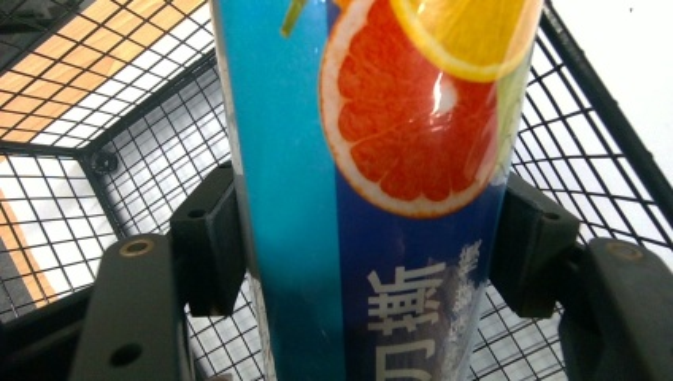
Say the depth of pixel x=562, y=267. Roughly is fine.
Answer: 8 cm
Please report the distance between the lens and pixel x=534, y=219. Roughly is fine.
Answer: 8 cm
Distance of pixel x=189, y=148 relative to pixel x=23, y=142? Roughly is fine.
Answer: 10 cm
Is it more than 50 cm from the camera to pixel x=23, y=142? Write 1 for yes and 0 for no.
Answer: 0
